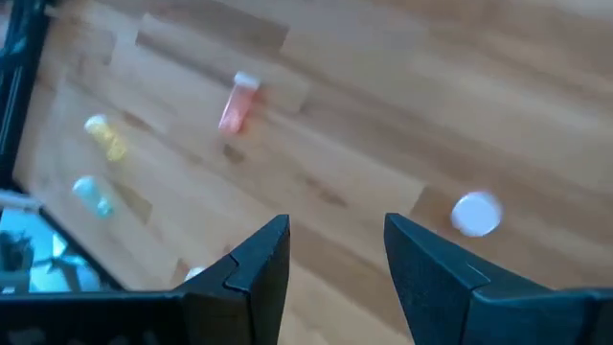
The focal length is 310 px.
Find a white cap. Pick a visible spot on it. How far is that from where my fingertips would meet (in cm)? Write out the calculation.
Where the fingertips would meet: at (342, 226), depth ≈ 10.9 cm
White cap: at (477, 210), depth ≈ 20.0 cm
Ahead = object depth − fingertip depth = 20.0 − 10.9 = 9.1 cm
Right of the fingertips ≈ 9.6 cm
Down from the fingertips ≈ 0.5 cm
Total distance = √(ahead² + right² + down²) = √(9.1² + 9.6² + 0.5²) = 13.2 cm
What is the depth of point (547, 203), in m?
0.234
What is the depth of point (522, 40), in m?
0.241
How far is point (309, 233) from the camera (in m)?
0.316
